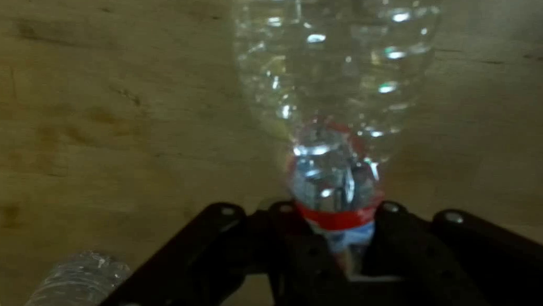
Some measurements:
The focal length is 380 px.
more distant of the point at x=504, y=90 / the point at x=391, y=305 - The point at x=504, y=90.
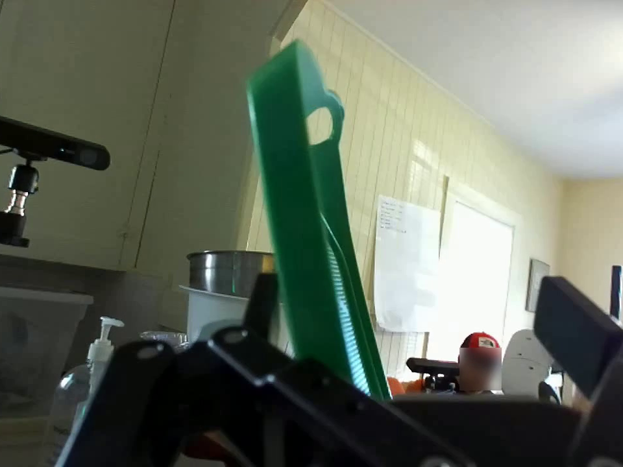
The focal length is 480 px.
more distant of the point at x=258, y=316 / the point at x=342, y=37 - The point at x=342, y=37.
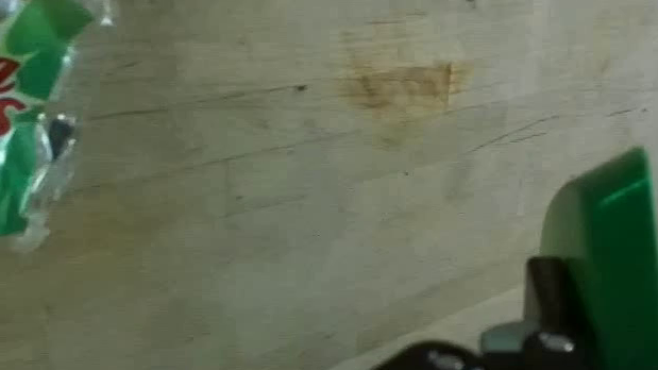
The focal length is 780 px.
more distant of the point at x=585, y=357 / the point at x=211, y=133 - The point at x=211, y=133.
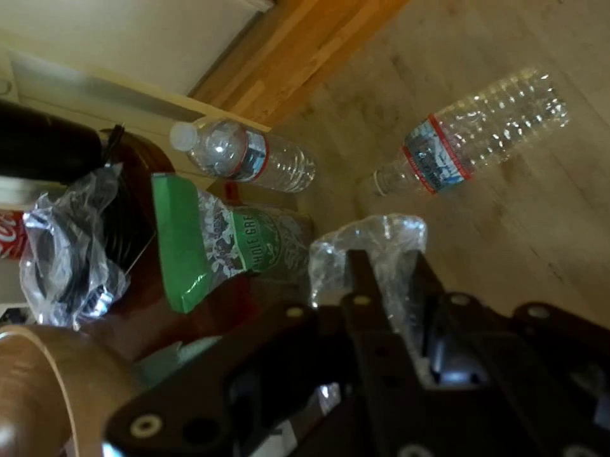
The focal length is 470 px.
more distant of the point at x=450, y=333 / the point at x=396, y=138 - The point at x=396, y=138.
